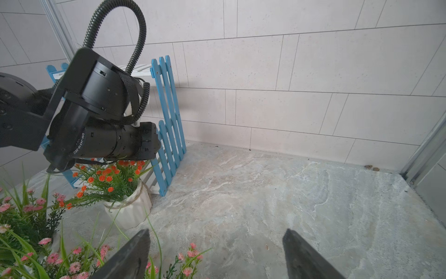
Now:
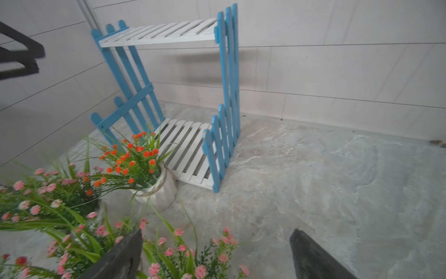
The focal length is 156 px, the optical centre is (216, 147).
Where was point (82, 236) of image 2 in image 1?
[29, 268]
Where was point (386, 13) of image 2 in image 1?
[314, 72]
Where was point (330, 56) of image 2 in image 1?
[282, 98]
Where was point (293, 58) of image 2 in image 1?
[254, 98]
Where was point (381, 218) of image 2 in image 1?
[335, 231]
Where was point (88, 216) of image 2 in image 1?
[40, 242]
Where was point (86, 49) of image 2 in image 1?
hidden
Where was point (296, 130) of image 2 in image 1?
[262, 158]
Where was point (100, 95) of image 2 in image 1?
hidden
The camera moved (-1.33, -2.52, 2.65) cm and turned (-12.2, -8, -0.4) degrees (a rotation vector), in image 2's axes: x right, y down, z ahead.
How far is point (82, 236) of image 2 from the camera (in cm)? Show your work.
Match in image 1: (29, 268)
Lens distortion: small, but non-square pixels can throw off triangulation
Estimated depth ≈ 19.6 cm
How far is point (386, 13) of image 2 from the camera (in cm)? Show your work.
Match in image 1: (314, 72)
Lens distortion: small, but non-square pixels can throw off triangulation
Estimated depth ≈ 31.1 cm
